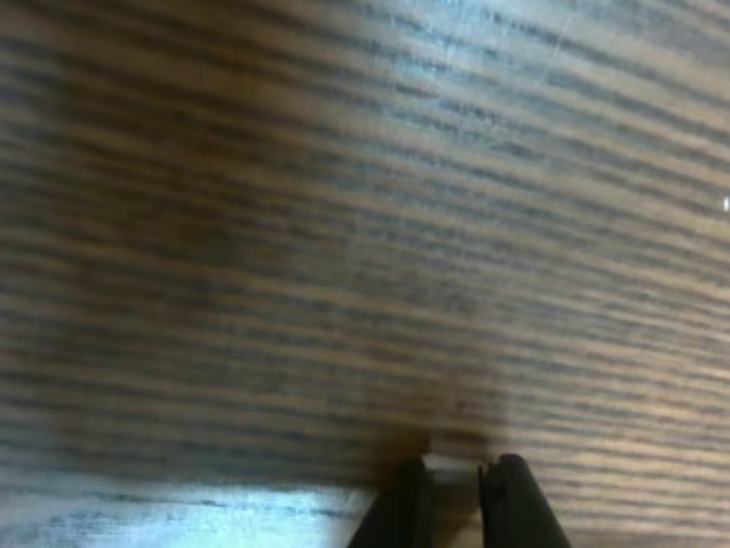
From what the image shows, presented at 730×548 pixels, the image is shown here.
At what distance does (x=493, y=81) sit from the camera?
8.0 centimetres

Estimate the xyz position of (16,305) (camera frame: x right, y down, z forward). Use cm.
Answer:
(-4.1, 0.4, 8.3)

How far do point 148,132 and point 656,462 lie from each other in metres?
0.095

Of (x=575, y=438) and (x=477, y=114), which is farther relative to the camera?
(x=575, y=438)

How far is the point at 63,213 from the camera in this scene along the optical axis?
79 mm

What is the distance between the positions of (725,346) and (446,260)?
5.2 centimetres

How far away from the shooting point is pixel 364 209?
0.084 m

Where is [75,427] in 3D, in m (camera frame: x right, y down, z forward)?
(-0.037, 0.020, 0.089)

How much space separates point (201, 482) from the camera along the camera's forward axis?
9.5 cm

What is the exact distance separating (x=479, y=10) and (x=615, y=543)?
94 mm

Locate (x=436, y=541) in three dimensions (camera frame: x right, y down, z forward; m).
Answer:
(0.012, 0.044, 0.105)

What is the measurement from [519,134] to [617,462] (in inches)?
2.37

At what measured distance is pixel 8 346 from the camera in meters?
0.084

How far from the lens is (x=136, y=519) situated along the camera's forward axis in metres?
0.096

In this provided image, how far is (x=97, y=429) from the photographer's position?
0.295 feet

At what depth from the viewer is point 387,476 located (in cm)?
9.9

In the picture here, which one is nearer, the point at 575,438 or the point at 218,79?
the point at 218,79

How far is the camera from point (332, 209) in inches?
3.27

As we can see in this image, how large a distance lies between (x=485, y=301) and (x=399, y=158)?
24 mm

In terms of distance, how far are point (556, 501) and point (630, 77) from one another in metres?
0.070
